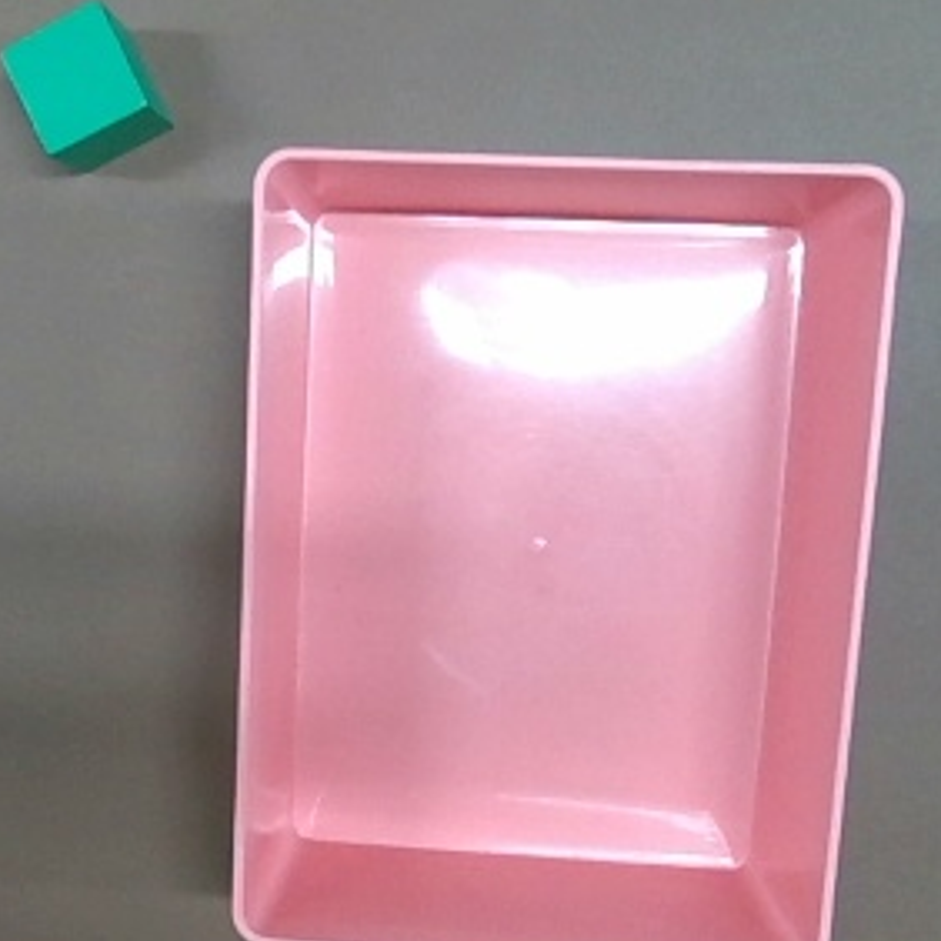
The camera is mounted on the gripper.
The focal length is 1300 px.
The green cube at pixel 85,88 is the target; the vertical direction the pink tray at pixel 558,492 needs to travel in the image is up.
The pink tray at pixel 558,492 lies, in relation to the green cube at pixel 85,88, on the right side of it in the image.
